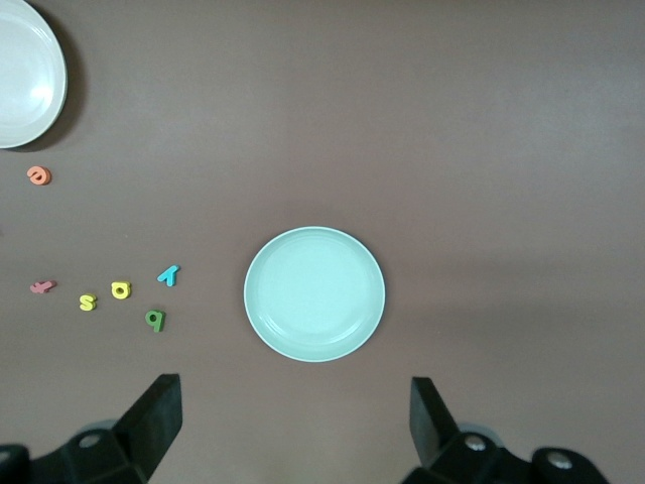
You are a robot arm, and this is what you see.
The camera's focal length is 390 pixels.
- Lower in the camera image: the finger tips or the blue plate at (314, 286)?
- The finger tips.
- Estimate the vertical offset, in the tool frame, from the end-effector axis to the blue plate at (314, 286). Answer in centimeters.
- 4.9 centimeters down.
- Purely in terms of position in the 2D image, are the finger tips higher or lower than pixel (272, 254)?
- Lower.
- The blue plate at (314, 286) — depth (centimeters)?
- About 56.5 centimeters.
